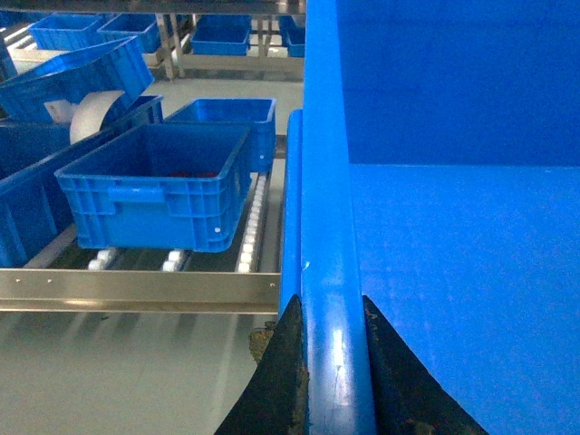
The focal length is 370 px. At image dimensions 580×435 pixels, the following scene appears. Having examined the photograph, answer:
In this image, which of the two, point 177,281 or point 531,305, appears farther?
point 177,281

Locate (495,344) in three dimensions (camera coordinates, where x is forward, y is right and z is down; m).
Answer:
(0.238, 0.129, 0.078)

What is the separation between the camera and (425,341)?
239 mm

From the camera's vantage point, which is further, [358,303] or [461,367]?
[461,367]

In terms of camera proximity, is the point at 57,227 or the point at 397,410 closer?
the point at 397,410

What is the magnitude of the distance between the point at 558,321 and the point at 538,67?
17.1cm

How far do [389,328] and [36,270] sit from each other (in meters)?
0.75

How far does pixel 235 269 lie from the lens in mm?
804

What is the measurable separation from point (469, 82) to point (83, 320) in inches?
41.93

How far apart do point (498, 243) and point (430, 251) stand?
0.185 ft

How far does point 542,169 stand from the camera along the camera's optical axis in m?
0.32

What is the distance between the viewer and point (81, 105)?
920mm

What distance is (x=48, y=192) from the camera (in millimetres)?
737

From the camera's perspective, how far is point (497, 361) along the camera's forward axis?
23.1cm

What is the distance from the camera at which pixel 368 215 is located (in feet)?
1.01

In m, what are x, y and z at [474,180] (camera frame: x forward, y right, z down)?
(0.311, 0.150, -0.039)

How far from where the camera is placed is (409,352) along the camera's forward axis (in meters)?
0.08

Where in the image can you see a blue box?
(159, 186)
